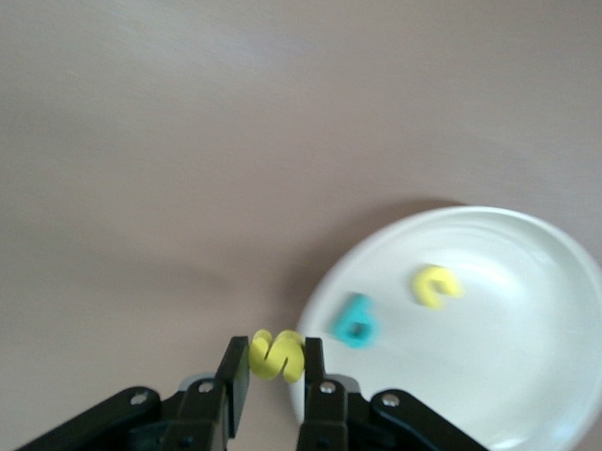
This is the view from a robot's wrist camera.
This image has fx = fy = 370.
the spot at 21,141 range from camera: 210 mm
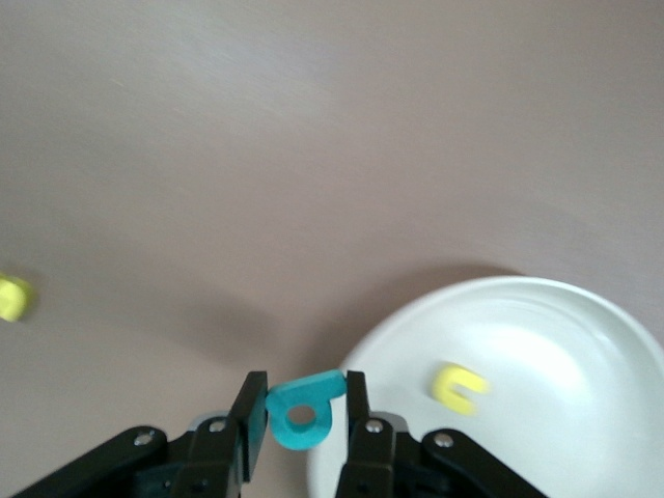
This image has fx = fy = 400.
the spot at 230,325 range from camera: 219 mm
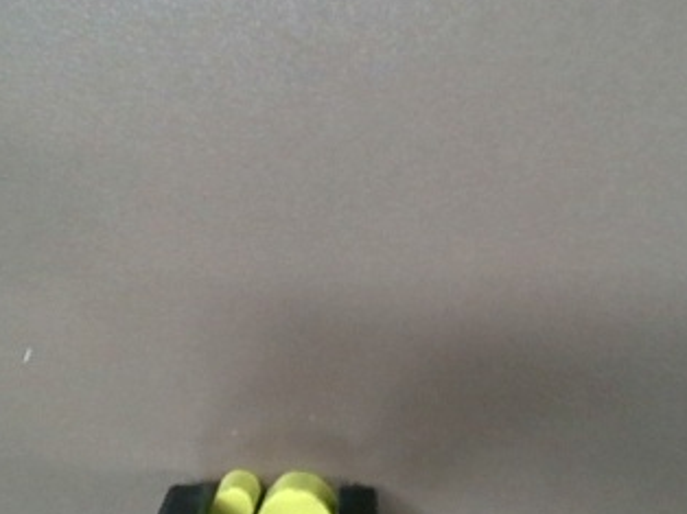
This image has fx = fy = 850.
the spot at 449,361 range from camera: 156 mm
